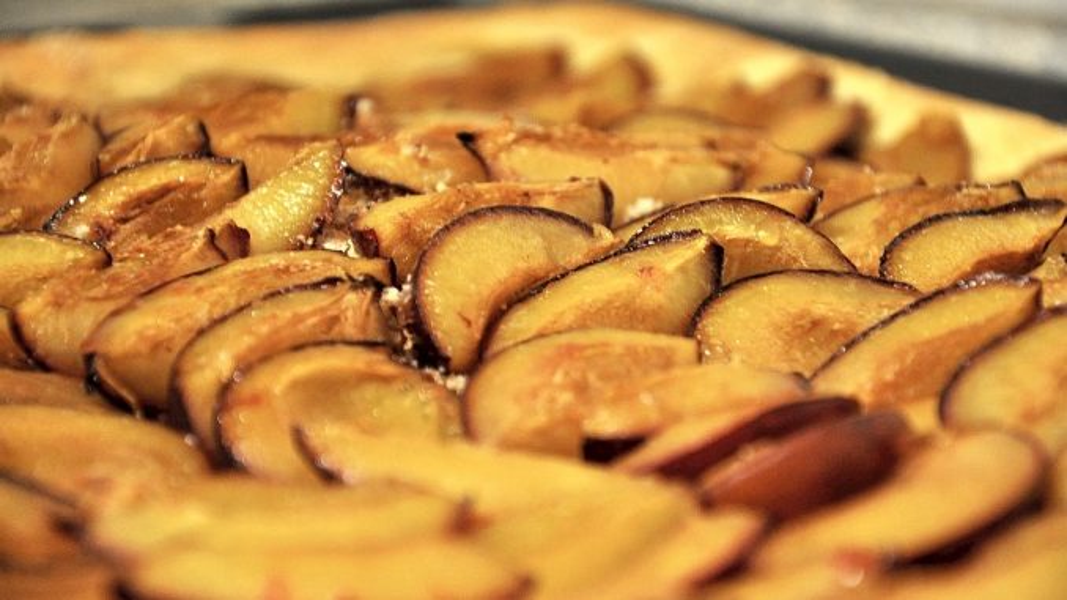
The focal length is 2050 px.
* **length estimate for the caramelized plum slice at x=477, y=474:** 0.042 m
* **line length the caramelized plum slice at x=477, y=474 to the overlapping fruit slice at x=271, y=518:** 0.023 m
